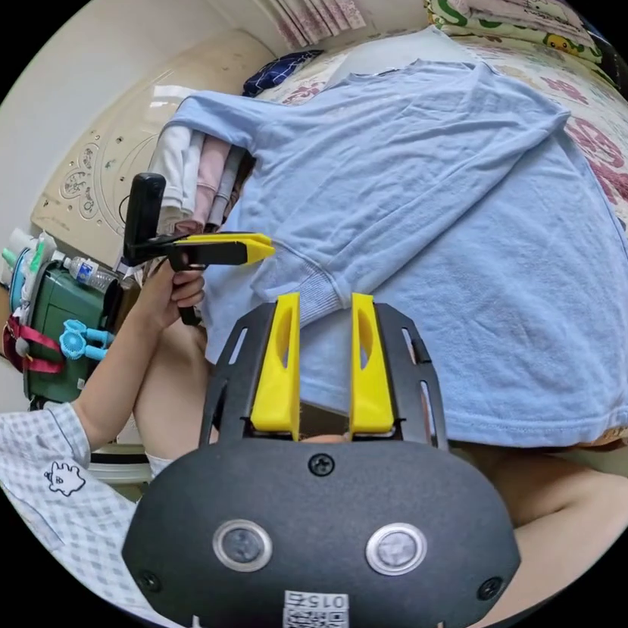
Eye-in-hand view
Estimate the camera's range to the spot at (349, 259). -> 22.4 centimetres
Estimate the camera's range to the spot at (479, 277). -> 16.5 centimetres
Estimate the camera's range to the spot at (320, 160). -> 31.5 centimetres
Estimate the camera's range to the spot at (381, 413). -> 6.2 centimetres
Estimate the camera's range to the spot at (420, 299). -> 19.2 centimetres
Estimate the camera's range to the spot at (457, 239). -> 18.3 centimetres
